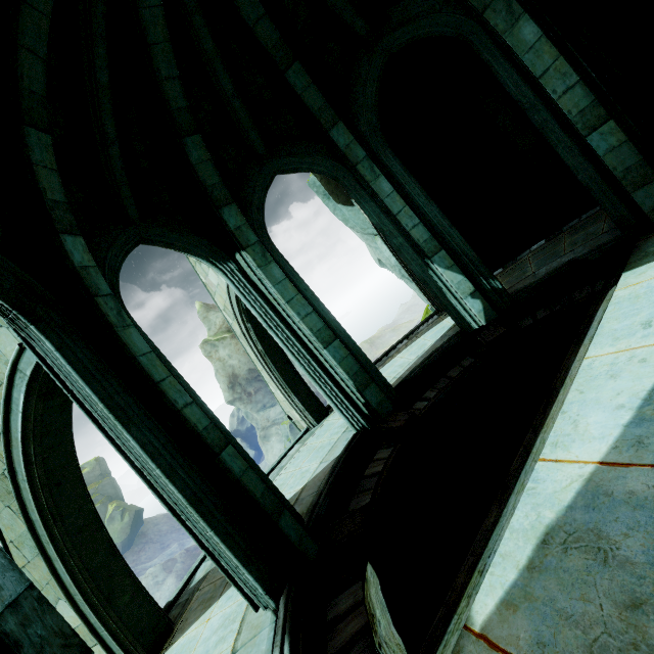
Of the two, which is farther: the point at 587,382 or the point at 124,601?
the point at 124,601

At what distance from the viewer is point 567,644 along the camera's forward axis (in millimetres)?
1952

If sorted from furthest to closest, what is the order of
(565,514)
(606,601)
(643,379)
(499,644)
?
(643,379)
(565,514)
(499,644)
(606,601)

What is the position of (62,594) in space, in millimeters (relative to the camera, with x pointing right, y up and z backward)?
(-3922, -3968, -4855)

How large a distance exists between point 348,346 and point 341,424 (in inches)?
95.0

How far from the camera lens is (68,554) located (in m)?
4.86

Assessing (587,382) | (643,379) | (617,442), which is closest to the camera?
(617,442)

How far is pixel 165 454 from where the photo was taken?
403cm

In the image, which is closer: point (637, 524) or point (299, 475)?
point (637, 524)

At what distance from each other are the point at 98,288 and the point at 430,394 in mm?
6612

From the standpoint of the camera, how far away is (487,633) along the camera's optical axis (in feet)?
7.51

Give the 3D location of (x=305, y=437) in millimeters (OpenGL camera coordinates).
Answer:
(-663, -3346, -9867)

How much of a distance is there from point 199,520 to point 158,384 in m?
1.75

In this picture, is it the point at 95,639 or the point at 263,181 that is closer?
the point at 95,639

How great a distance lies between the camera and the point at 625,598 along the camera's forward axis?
6.37ft

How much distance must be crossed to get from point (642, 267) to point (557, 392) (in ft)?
8.39

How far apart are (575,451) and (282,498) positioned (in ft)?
13.1

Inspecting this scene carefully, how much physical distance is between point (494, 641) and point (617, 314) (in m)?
4.10

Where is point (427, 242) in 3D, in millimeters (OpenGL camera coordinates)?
(2238, 1874, -7270)

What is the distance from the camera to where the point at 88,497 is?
5.34 m

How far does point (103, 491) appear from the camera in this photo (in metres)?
59.2

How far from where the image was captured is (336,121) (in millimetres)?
6820

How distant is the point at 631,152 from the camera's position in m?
5.15
